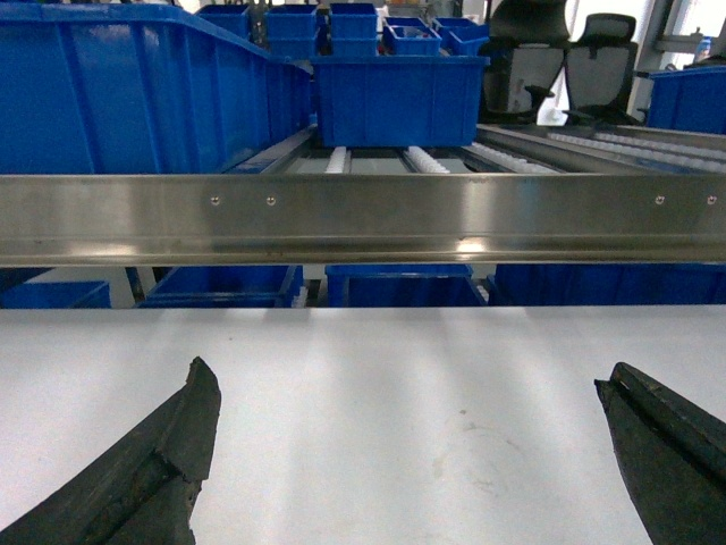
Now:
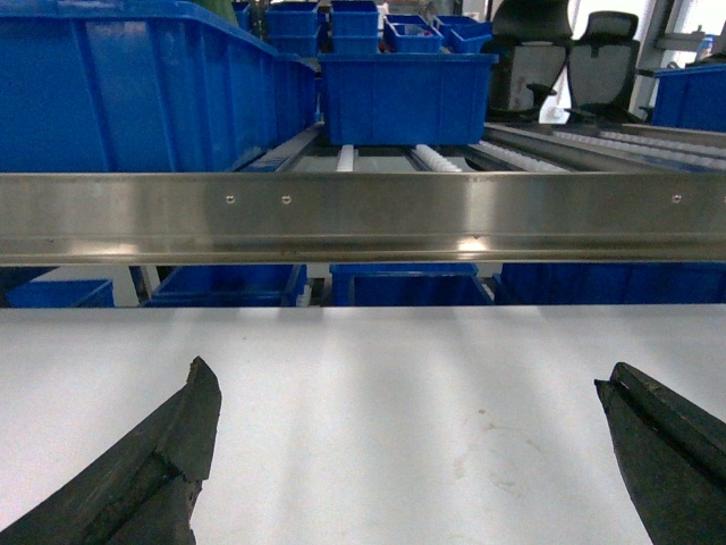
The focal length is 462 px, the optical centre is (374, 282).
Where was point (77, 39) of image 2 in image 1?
[62, 41]
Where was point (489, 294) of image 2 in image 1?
[483, 295]
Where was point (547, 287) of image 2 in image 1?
[539, 289]
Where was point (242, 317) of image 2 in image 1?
[228, 317]
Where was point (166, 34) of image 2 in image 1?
[150, 37]
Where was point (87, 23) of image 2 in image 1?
[72, 26]
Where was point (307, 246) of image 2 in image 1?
[293, 248]
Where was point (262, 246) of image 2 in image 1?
[248, 248]
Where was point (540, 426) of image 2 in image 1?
[521, 426]
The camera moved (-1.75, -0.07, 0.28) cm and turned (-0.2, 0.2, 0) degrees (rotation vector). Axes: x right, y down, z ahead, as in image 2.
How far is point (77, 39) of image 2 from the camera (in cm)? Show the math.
In image 1: (62, 41)
Lens distortion: small
With the camera's turn undone = (62, 41) rotated by (0.2, -0.2, 0) degrees = (59, 38)
Parallax in x = 59 − 77 = -18 px
Pixels from centre = 59 − 374 = -315 px
Depth = (focal length × move right − pixels from centre × move ahead) / parallax = (462 × (-1.75) − (-315) × 0.28) / (-18) = (-808.5 − (-88.2)) / (-18) = -720.3 / (-18) = 40.0 cm
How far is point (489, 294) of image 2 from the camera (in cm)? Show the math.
In image 1: (483, 295)
Lens distortion: small
With the camera's turn undone = (483, 295) rotated by (0.2, -0.2, 0) degrees = (481, 293)
Parallax in x = 481 − 489 = -8 px, too small to triangulate
Depth by eye ≈ 121.1 cm
